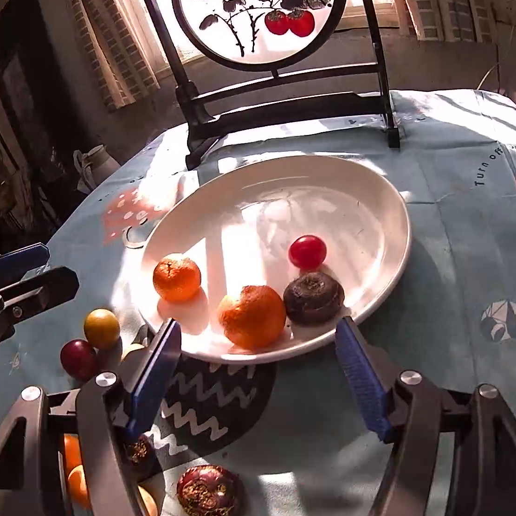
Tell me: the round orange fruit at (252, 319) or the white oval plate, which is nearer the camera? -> the round orange fruit
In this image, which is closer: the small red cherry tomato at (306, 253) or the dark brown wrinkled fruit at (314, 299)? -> the dark brown wrinkled fruit
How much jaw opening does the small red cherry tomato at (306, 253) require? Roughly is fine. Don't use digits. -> one inch
